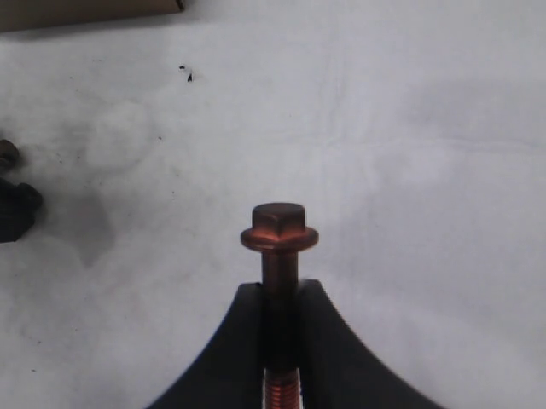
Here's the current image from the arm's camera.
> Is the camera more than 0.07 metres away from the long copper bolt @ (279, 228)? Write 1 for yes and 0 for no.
1
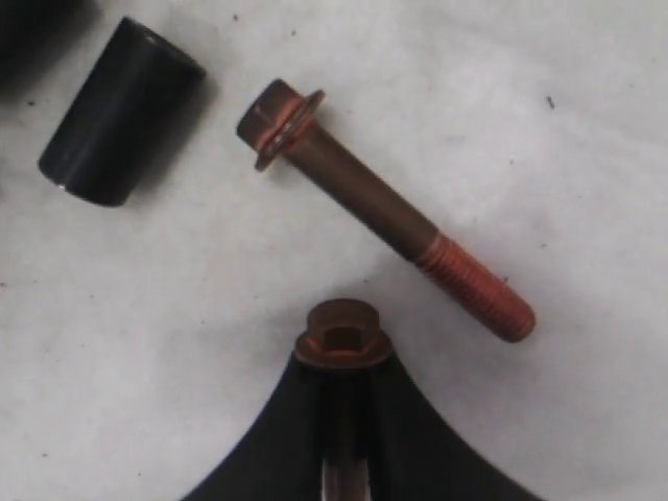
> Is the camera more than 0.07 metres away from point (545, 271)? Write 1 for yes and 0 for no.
1
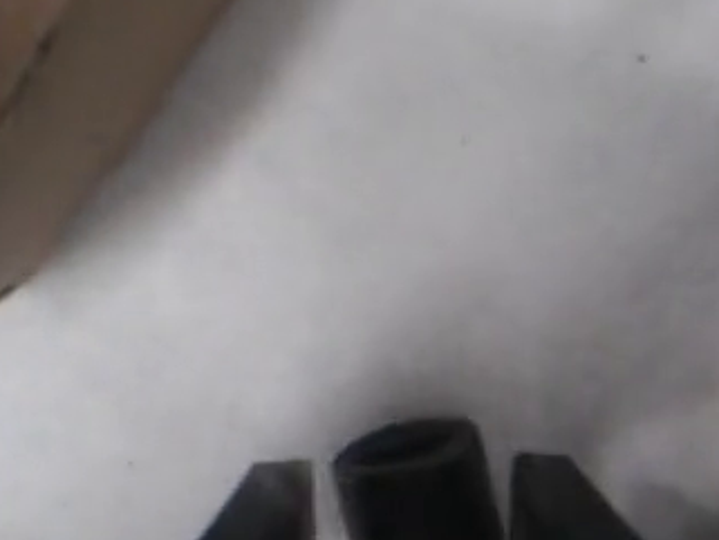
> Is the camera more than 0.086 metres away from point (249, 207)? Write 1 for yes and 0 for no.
1
